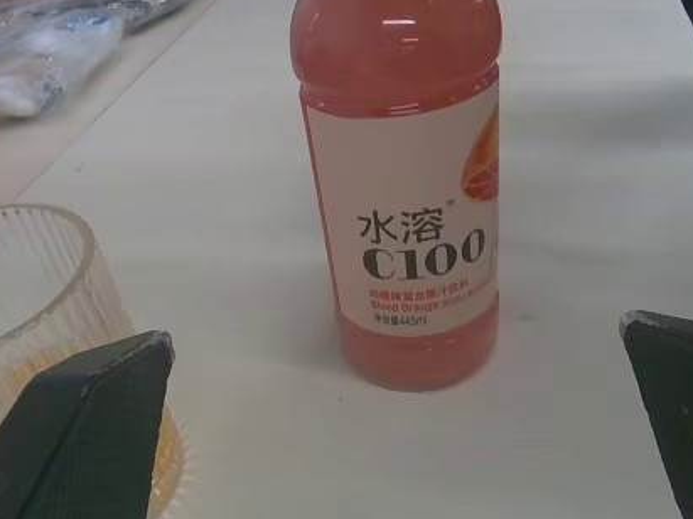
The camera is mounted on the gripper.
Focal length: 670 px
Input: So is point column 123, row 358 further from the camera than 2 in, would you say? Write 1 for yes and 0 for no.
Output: 1
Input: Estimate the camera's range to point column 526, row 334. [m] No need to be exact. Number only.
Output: 0.25
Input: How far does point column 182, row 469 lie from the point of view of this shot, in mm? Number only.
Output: 223
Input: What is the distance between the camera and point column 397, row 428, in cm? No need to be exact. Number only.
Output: 22
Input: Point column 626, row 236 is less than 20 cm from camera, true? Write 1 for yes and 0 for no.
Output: 0
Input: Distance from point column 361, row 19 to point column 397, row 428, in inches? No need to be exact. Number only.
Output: 5
